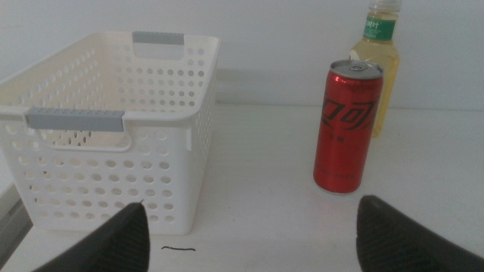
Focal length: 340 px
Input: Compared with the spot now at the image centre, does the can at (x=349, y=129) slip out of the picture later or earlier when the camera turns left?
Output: earlier
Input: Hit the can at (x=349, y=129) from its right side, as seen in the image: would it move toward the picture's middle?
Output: yes
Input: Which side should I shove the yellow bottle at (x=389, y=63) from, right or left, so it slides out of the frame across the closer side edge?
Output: left
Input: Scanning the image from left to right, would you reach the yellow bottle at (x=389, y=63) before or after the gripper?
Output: after
